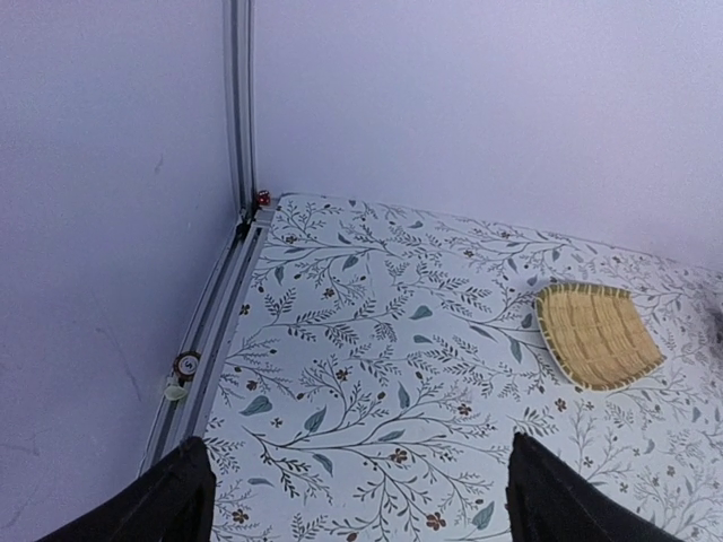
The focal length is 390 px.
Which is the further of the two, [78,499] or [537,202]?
[537,202]

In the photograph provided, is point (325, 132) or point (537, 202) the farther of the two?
point (537, 202)

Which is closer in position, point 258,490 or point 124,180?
point 124,180

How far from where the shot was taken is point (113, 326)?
0.944 feet

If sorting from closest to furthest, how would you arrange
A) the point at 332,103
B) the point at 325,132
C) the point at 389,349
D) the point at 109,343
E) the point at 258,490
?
the point at 109,343
the point at 258,490
the point at 389,349
the point at 332,103
the point at 325,132

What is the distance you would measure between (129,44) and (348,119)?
33.2 cm

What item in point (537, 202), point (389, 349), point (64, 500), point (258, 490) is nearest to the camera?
point (64, 500)

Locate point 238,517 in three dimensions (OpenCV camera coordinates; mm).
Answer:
(-108, 227, 285)

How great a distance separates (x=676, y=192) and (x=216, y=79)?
2.496ft

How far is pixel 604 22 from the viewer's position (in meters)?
0.360

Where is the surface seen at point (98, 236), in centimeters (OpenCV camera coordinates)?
(-20.0, -2.2, 25.1)

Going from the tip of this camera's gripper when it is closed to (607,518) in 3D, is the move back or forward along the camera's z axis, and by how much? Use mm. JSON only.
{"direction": "back", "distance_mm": 42}

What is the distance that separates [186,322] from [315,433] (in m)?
0.224

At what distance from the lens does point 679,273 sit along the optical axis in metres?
0.604

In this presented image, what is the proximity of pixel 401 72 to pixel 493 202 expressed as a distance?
259 millimetres

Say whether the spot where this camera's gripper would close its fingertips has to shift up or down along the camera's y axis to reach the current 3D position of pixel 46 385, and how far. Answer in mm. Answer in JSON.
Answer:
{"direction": "down", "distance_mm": 31}

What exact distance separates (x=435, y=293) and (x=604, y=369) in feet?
0.837

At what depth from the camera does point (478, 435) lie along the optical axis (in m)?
0.368

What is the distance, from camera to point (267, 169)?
0.584 metres

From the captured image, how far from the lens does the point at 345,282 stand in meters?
0.493

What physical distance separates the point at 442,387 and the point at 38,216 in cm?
40.1

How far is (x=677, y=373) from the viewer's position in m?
0.437

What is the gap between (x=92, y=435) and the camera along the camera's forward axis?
0.251 meters

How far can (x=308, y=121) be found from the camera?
51.9 centimetres

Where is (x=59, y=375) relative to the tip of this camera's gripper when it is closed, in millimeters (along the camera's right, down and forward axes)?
(-215, 27, 118)

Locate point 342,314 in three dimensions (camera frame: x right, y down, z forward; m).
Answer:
(-0.018, 0.058, 0.459)

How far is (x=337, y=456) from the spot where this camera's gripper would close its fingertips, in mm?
280
